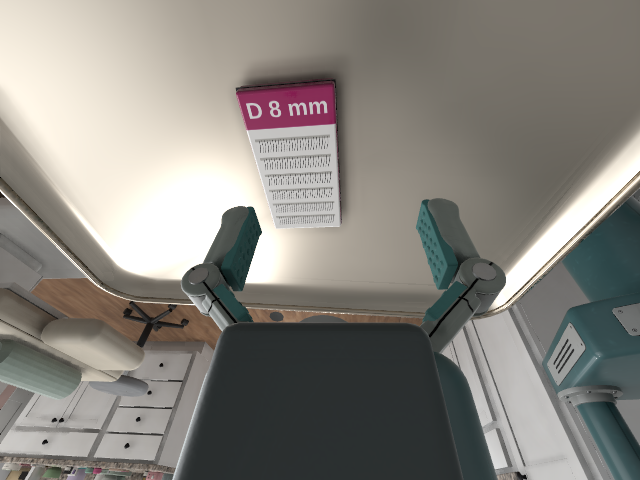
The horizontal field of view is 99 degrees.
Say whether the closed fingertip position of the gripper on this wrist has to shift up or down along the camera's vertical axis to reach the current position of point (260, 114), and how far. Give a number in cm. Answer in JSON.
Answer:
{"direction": "up", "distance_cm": 6.8}

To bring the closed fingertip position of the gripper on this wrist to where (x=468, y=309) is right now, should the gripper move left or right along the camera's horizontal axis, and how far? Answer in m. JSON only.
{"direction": "right", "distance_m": 0.036}

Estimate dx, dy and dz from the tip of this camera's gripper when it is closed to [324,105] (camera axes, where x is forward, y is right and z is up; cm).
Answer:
(4.7, -0.4, 7.1)

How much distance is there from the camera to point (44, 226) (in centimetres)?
24.8

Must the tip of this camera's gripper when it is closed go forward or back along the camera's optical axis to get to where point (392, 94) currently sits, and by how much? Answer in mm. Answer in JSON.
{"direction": "forward", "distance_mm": 53}

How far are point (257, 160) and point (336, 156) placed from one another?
2.22 inches

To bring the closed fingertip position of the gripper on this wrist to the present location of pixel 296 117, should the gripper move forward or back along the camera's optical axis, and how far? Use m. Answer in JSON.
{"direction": "forward", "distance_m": 0.053}

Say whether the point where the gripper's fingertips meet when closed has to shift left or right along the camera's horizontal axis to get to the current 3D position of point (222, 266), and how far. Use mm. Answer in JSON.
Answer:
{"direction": "left", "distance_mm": 41}

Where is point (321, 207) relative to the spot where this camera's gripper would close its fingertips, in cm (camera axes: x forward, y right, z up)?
(10.5, -0.6, 1.6)

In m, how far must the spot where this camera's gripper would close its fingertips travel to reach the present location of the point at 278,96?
0.093

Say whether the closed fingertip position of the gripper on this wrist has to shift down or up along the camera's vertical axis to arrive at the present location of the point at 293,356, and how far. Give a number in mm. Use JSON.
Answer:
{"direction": "down", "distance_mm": 26}

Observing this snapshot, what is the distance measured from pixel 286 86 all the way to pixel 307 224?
0.361 ft

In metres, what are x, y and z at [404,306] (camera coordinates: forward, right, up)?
(0.336, 0.104, -0.082)

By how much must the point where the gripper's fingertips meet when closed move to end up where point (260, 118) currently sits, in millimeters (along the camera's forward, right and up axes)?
(54, -45, 67)

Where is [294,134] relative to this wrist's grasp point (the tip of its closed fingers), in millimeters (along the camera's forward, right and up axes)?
(61, -24, 59)

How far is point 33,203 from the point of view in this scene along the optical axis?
23.6 cm

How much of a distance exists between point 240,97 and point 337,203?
101mm

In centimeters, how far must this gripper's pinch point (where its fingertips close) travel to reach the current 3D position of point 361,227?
14.3

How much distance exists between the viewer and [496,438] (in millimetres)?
1242

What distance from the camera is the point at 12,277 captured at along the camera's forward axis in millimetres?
1378
